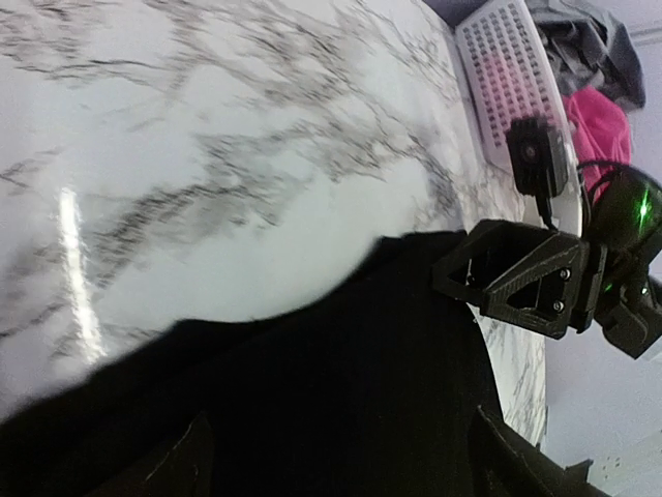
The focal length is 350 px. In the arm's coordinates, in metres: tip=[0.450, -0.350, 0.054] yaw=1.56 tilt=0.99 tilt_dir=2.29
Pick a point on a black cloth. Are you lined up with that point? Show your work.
Black cloth: at (350, 393)
Going straight down, the gripper lands at: (263, 412)
Error right in the image ~ 0.047 m
Error up in the image ~ 0.000 m
Image right, in the arm's axes = (cos(yaw), sin(yaw)) = (cos(1.56), sin(1.56)) = (0.011, 1.000)
Image up, in the arm's axes = (-sin(yaw), cos(yaw)) = (-1.000, 0.011)
Move = error right * image right + error up * image up = 0.047 * (0.011, 1.000) + 0.000 * (-1.000, 0.011) = (0.001, 0.047) m
Target = tip + move = (0.450, -0.350) + (0.001, 0.047) = (0.451, -0.303) m
Length of the move = sqrt(0.001**2 + 0.047**2) = 0.047 m
Lined up (within 0.02 m)? 0.047 >= 0.02, so no
